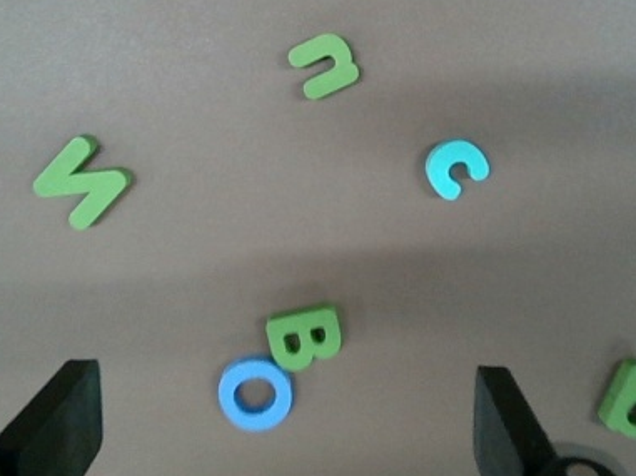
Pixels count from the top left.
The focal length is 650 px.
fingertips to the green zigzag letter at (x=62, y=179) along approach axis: 4in
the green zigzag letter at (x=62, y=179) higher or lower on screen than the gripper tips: higher
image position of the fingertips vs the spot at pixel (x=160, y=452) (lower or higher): higher
